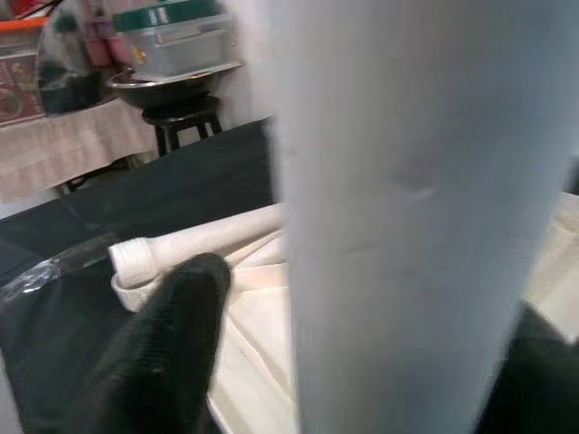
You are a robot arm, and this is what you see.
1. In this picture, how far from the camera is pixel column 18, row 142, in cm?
Approximately 105.5 centimetres.
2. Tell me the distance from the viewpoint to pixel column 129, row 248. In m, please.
Around 0.388 metres.
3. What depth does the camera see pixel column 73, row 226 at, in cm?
56.2 centimetres, roughly.
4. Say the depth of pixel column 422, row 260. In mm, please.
Roughly 62 millimetres from the viewpoint.
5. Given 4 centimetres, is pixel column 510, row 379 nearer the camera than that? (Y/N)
N
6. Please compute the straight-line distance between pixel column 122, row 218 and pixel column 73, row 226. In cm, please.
Just about 7.5 centimetres.
